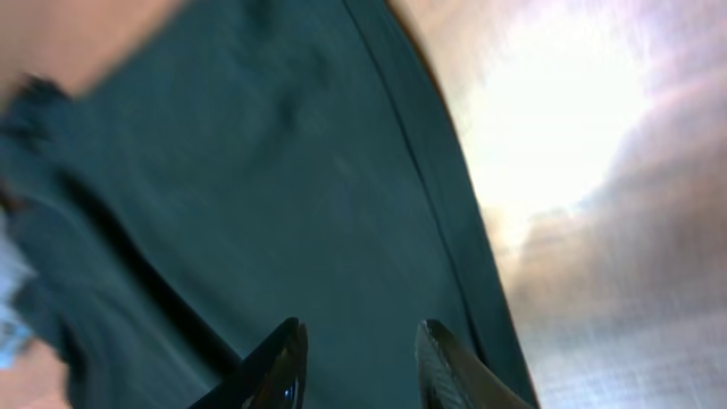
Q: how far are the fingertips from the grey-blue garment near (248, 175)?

16.9 centimetres.

